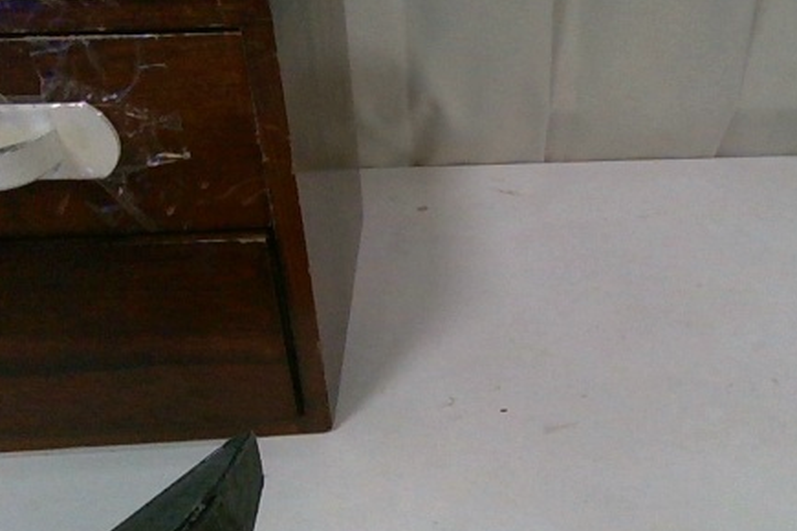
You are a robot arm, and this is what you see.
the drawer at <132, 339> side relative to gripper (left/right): Left
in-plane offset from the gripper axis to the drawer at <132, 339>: 17.0 cm to the left and 11.7 cm down
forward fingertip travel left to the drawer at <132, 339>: 19.8 cm
